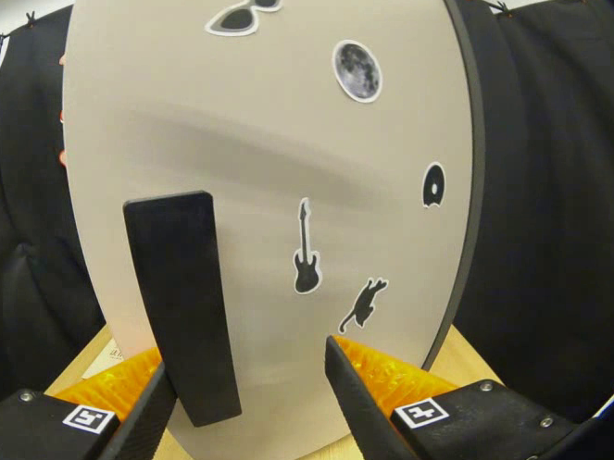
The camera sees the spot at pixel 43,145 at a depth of 597 mm.
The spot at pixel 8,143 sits 559 mm from the camera.
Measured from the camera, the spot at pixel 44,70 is 537 mm away.
